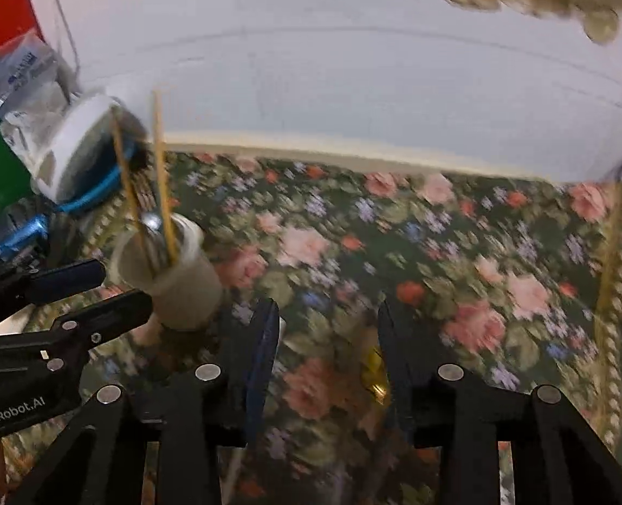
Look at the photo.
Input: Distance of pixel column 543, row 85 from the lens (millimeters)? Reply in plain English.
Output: The distance between the lens and pixel column 543, row 85 is 253 mm.
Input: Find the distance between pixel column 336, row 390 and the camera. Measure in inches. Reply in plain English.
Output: The camera is separated from pixel column 336, row 390 by 11.2 in.
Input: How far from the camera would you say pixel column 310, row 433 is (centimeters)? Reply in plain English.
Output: The range from the camera to pixel column 310, row 433 is 26.3 cm.
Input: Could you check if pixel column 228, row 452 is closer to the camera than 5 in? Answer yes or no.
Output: no
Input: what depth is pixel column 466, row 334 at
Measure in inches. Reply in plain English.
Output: Pixel column 466, row 334 appears at a camera distance of 11.5 in.
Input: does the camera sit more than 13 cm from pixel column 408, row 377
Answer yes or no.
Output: no
